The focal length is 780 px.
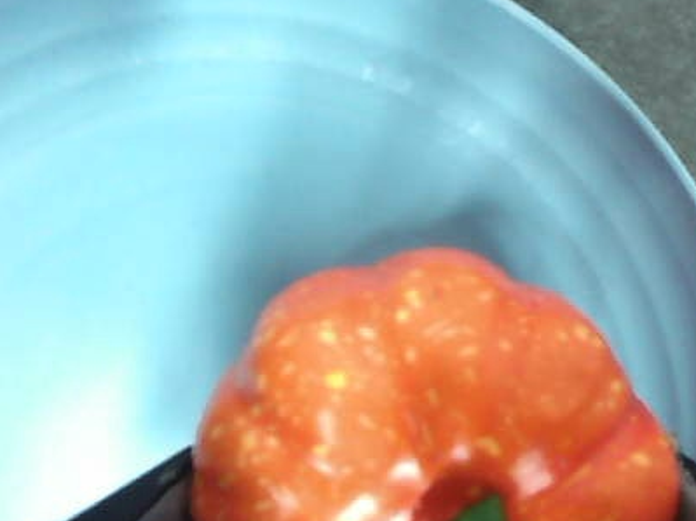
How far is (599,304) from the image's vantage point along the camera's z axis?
0.518 feet

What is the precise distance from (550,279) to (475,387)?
0.206 ft

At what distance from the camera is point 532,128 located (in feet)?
0.499

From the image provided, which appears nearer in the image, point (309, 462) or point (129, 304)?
point (309, 462)

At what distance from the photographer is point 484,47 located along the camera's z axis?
14.7cm

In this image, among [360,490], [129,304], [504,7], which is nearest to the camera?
[360,490]

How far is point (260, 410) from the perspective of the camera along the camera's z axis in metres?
0.106

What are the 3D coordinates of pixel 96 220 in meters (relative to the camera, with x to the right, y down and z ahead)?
(-0.049, -0.008, 0.163)

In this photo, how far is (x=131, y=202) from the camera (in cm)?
16.2

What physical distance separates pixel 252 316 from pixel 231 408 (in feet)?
0.178

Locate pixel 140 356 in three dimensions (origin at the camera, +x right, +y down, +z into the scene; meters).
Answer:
(-0.042, 0.020, 0.163)

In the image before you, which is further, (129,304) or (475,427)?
(129,304)

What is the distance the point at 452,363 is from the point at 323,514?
2.6 centimetres

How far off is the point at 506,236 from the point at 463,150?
1.9cm

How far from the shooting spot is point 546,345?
0.355 ft

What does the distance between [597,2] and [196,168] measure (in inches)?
3.58

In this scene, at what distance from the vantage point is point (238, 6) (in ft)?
0.492

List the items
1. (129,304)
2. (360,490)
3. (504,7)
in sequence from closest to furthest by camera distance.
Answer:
(360,490)
(504,7)
(129,304)

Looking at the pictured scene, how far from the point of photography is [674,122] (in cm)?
16.8

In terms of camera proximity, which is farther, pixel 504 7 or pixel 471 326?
pixel 504 7

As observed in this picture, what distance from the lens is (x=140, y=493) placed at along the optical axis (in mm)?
111

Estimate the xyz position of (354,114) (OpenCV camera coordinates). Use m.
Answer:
(0.002, -0.029, 0.159)
